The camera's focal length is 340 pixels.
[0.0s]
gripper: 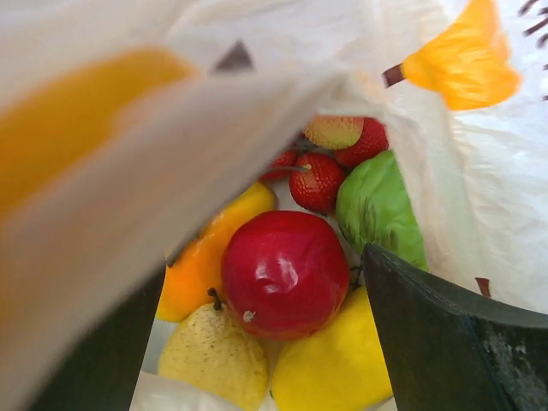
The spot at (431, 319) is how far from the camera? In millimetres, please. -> 83 mm.
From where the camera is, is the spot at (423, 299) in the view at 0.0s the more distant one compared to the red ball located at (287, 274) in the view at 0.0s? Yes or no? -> No.
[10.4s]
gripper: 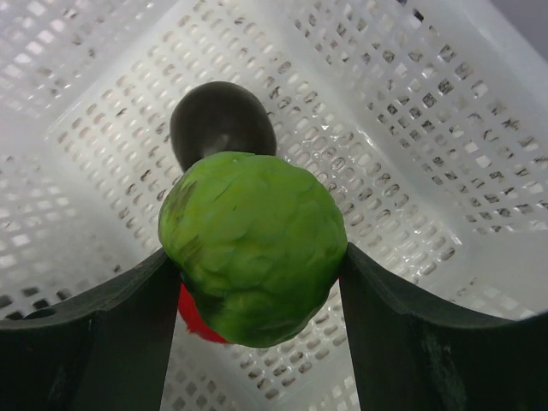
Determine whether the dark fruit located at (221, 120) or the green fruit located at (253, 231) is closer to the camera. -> The green fruit.
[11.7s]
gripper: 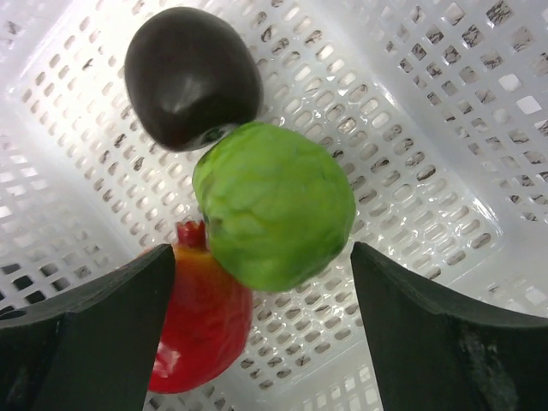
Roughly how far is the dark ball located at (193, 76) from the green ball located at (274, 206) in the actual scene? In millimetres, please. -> 64 mm.
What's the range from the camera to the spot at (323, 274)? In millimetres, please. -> 200 mm.
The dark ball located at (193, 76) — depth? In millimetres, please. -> 136 mm.
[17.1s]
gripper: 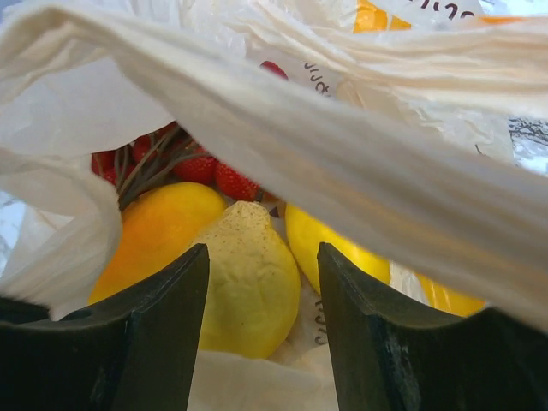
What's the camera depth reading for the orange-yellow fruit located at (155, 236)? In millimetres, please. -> 189 mm.
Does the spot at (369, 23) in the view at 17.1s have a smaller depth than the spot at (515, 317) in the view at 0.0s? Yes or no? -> No.
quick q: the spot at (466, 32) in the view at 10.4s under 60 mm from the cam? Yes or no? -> No.
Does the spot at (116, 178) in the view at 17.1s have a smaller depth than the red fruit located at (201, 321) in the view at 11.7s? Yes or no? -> No.
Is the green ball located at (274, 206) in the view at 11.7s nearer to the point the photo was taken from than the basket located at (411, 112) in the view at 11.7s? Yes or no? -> Yes.
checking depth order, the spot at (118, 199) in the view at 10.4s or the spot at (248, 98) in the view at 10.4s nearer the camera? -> The spot at (248, 98) in the view at 10.4s.
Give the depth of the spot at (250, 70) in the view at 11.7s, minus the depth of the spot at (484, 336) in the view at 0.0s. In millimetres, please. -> 85 mm.
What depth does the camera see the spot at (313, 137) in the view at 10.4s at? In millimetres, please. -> 233 mm.
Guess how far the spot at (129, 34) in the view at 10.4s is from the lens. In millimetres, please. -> 241 mm.
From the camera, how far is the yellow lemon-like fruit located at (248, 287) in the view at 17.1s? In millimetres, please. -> 163 mm.
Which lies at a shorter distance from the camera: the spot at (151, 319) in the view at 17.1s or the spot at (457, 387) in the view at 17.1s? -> The spot at (457, 387) in the view at 17.1s.
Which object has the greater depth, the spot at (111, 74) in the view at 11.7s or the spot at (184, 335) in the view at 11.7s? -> The spot at (111, 74) in the view at 11.7s.
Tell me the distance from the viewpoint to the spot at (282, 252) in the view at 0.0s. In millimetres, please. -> 166 mm.
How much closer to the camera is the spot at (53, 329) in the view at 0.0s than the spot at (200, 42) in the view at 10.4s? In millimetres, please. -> 166 mm.
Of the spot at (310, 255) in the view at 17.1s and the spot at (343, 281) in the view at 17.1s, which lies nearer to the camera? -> The spot at (343, 281) in the view at 17.1s.
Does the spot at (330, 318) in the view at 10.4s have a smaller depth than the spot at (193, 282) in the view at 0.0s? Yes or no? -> No.
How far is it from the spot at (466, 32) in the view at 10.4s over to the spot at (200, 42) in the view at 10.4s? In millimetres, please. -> 176 mm.
